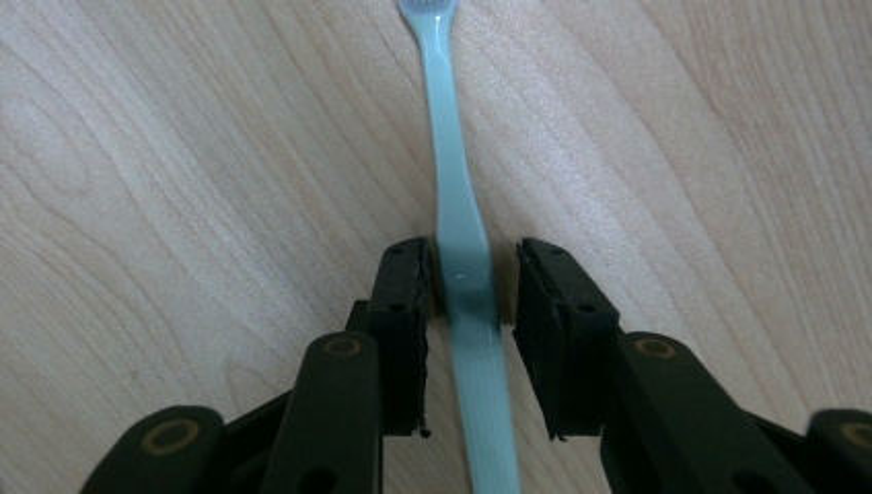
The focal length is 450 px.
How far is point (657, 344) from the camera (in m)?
0.067
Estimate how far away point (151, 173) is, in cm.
10.2
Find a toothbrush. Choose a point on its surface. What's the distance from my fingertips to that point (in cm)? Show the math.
Where the fingertips would meet: at (470, 272), depth: about 11.2 cm
Toothbrush: at (492, 447), depth: about 11.7 cm
Forward = object depth - fingertip depth = 11.7 - 11.2 = 0.5 cm
Right of the fingertips: about 0.6 cm
Down from the fingertips: about 4.6 cm
Distance = sqrt(forward^2 + right^2 + down^2) = sqrt(0.5^2 + 0.6^2 + 4.6^2) = 4.7 cm
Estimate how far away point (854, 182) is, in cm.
10.2
